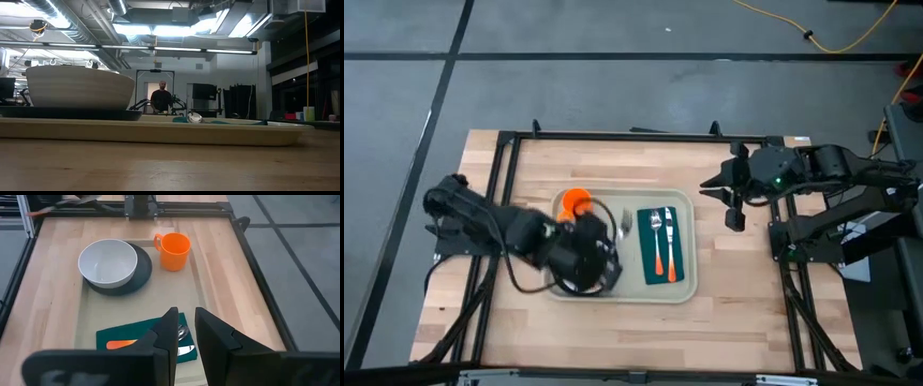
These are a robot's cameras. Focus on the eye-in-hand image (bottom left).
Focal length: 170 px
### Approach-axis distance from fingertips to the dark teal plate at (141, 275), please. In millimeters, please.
393 millimeters

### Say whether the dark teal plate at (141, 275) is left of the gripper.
yes

